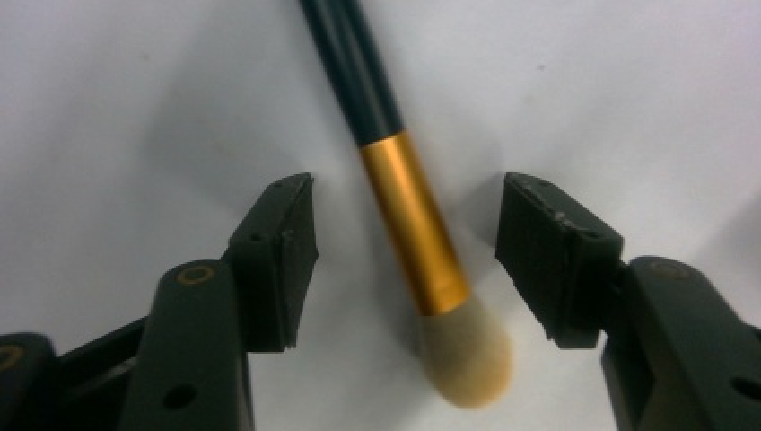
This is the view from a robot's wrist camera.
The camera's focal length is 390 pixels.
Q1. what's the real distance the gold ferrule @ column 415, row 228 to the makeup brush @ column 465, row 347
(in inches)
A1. 1.3 in

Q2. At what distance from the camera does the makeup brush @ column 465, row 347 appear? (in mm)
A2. 97 mm

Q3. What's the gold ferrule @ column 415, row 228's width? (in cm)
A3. 1.3 cm

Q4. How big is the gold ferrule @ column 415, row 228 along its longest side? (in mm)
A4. 45 mm

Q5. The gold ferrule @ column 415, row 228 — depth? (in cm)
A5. 9.1 cm

